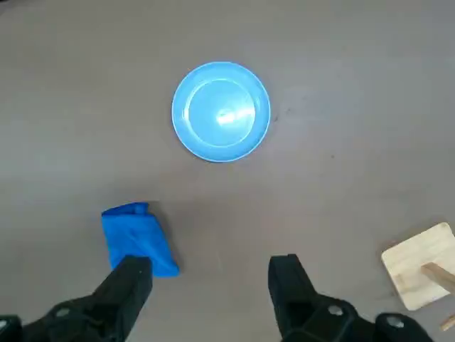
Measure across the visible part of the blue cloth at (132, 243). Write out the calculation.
Real size ≈ 12.4 cm
Opposite edges: (108, 249), (167, 236)
Apparent size = √((167 - 108)² + (249 - 236)²) = 60 px
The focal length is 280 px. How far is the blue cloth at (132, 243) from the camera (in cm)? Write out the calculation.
Depth = focal length · real size / apparent size = 280 · 12.4 / 60 = 57.9 cm
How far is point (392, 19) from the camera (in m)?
0.548
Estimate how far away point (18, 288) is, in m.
0.627
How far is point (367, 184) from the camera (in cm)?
59.1
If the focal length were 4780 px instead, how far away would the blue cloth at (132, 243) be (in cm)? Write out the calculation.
Depth = focal length · real size / apparent size = 4780 · 12.4 / 60 = 987.9 cm
